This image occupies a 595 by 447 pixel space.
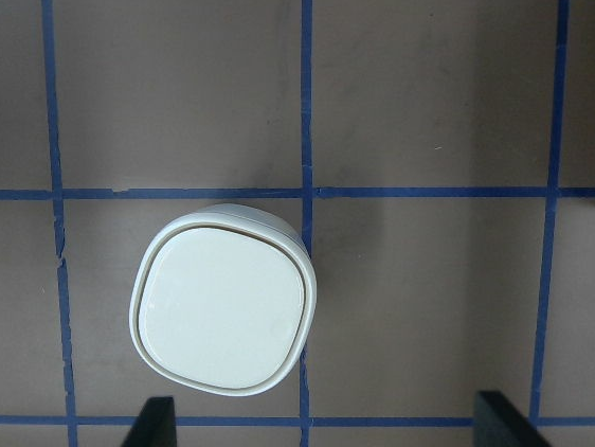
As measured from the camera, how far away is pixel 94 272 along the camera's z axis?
0.49 metres

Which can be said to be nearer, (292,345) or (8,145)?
(292,345)

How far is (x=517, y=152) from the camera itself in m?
0.47

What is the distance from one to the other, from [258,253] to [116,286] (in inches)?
8.47

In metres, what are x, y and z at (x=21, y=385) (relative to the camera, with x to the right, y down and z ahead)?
(-0.288, 0.169, 0.505)

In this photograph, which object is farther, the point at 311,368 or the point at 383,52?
the point at 311,368

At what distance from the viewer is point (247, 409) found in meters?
0.51

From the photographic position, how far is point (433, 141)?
0.47 metres

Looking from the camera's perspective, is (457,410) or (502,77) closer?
(502,77)

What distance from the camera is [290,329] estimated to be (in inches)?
13.98

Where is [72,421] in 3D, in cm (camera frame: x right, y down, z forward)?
(-23.8, 20.9, 51.1)

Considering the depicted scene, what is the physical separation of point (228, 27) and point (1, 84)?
0.725ft

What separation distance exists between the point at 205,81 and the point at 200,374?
10.42 inches

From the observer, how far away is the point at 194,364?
358mm

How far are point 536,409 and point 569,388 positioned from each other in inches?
1.56

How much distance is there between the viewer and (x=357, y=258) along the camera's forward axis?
1.595ft

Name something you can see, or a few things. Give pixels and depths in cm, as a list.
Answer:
- can [224,309]: 35.1 cm

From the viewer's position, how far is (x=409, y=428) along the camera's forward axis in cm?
51.3
